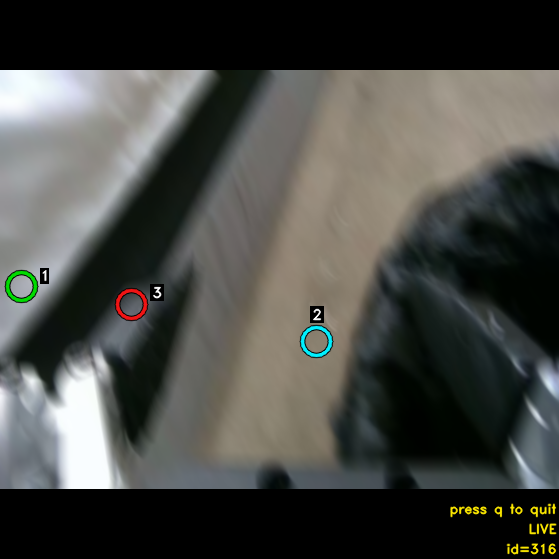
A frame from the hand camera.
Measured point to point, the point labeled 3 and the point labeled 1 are 7.0 inches apart.
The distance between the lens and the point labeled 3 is 4.1 inches.
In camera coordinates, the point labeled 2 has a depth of 18.8 inches.
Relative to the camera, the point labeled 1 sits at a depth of 8.4 inches.
